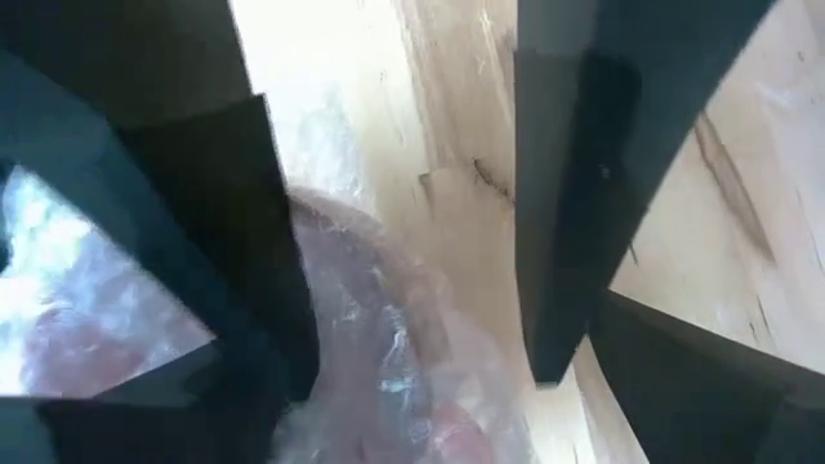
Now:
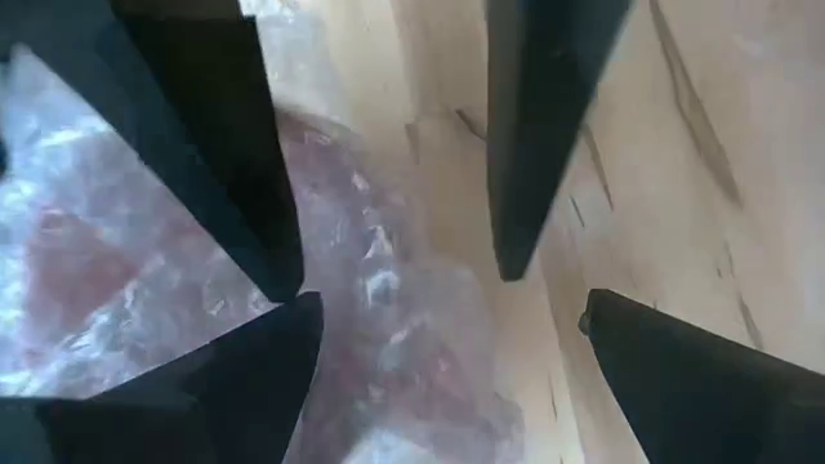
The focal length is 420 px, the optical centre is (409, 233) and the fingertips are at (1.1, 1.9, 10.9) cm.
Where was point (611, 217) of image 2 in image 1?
[636, 274]
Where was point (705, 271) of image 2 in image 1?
[737, 322]
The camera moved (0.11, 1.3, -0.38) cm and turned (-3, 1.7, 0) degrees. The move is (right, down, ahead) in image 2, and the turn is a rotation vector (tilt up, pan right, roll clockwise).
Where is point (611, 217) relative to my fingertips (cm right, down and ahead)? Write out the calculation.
Match in image 1: (636, 274)
Lens distortion: small
With the camera's turn undone = (636, 274) rotated by (3, -1.7, 0) degrees = (619, 251)
Shift in y = 251 − 217 = 34 px
Pixels from centre = 251 − 233 = 18 px
Depth = (focal length × move down − pixels from centre × move ahead) / shift = (420 × 1.3 − 18 × (-0.38)) / 34 = (546 − (-6.84)) / 34 = 552.84 / 34 = 16.3 cm
Right of the camera = (x − centre x) × depth / focal length = (611 − 409) × 16.3 / 420 = 7.8 cm
Down from the camera = (y − centre y) × depth / focal length = (217 − 233) × 16.3 / 420 = -0.6 cm
From the fingertips = (right, down, depth) − fingertips = (7.8, -0.6, 16.3) − (1.1, 1.9, 10.9) = (6.7, -2.5, 5.4) cm
Would closing now pinch that exact spot? no
